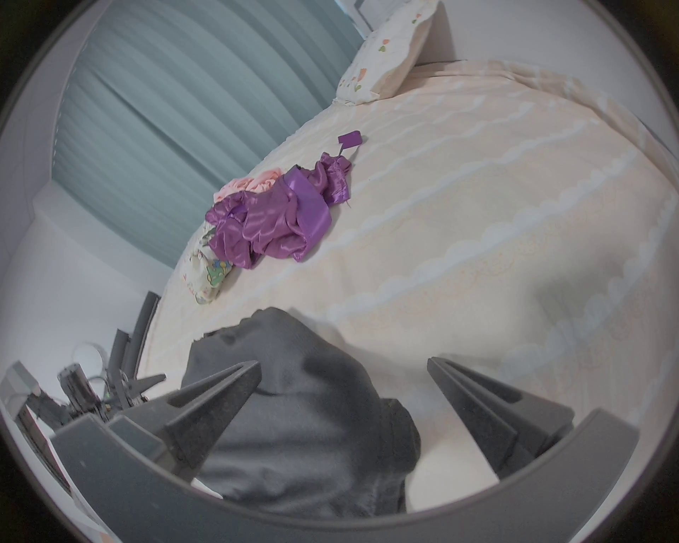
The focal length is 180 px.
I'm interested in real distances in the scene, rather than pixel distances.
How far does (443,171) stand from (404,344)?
170 mm

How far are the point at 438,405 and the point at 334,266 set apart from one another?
142 millimetres

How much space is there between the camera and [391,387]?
10.1 cm

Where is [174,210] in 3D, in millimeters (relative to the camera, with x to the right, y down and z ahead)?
(-1743, -652, 1477)

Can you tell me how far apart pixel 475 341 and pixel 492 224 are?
0.280 ft

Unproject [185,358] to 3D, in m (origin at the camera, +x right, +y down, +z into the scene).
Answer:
(-0.339, 0.190, 0.307)

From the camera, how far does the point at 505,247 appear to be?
0.097 meters

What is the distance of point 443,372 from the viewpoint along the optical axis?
7.2 centimetres

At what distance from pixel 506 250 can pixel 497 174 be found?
0.278 feet

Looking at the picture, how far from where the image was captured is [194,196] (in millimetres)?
1417

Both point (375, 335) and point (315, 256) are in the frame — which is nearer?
point (375, 335)

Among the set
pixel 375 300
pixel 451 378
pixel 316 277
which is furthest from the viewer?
pixel 316 277

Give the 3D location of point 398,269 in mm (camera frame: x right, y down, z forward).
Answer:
(46, -2, 139)

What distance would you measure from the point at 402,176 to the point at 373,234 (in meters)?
0.086

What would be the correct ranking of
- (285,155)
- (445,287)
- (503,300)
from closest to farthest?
(503,300), (445,287), (285,155)

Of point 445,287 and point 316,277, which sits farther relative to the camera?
point 316,277

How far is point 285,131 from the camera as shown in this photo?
1.151m

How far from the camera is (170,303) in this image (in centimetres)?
68.9

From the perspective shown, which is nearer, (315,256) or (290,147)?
(315,256)

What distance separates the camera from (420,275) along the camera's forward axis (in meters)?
0.126

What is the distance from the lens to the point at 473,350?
85 millimetres

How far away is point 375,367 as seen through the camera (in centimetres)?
11.3

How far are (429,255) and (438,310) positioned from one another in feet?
0.143
